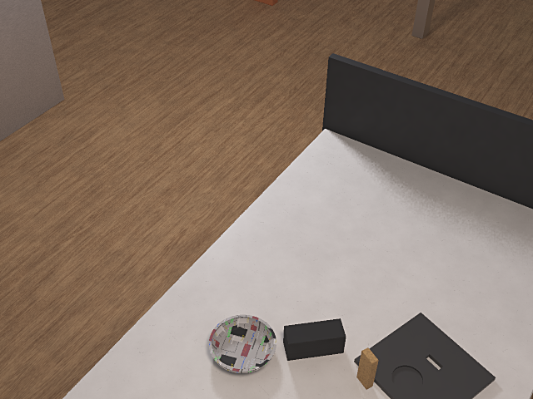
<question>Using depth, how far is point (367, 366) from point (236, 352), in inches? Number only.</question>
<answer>9.1</answer>
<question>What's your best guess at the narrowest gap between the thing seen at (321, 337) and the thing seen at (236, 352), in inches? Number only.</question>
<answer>0.6</answer>
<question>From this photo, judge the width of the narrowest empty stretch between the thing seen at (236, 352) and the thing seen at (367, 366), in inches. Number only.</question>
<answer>5.6</answer>
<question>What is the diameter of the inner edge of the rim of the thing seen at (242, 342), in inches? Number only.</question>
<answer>4.2</answer>
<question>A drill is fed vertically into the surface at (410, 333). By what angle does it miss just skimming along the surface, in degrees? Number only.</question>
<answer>90</answer>
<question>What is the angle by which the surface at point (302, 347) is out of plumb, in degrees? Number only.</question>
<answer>0</answer>
